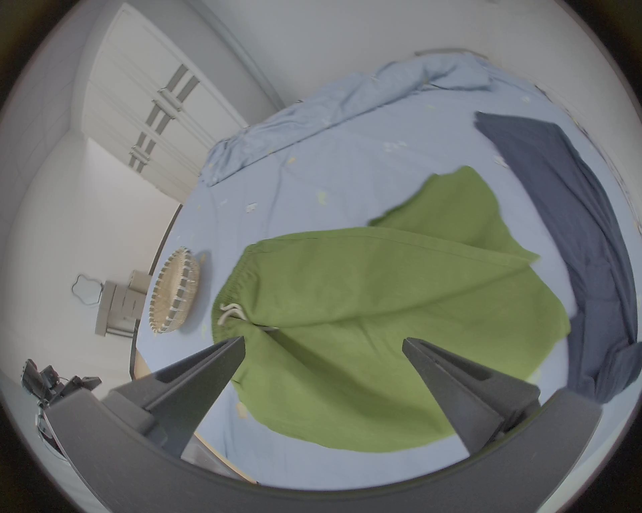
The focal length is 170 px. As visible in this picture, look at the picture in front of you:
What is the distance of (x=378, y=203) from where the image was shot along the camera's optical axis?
0.921ft

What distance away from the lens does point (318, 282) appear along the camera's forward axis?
0.228m

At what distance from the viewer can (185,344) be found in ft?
1.228

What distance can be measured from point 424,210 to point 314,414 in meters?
0.270

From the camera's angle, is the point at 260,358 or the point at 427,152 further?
the point at 427,152

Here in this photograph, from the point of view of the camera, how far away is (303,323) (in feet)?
0.744

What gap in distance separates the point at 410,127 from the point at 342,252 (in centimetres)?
36.9

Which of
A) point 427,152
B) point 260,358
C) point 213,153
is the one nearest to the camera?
point 260,358

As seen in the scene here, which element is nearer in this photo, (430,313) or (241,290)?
(430,313)

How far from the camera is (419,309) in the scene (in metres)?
0.186

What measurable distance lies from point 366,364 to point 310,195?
33.3cm

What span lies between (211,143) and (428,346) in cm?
165.3

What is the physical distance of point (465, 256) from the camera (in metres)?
0.163

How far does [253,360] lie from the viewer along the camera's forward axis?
0.209m

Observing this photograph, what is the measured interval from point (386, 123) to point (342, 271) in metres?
0.421

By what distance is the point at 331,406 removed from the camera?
0.144 meters

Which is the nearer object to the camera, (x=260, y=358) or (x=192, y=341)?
(x=260, y=358)

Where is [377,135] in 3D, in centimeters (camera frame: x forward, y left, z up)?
(36.1, -14.1, 29.8)

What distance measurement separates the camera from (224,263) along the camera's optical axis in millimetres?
414

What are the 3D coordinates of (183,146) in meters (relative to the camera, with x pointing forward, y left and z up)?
(1.060, 1.152, 0.923)

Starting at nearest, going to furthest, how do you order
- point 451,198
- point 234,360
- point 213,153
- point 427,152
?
point 234,360 → point 451,198 → point 427,152 → point 213,153

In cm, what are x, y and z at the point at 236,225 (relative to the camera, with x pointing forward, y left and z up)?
(46.5, 24.2, 8.9)

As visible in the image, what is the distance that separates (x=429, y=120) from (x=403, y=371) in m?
0.515
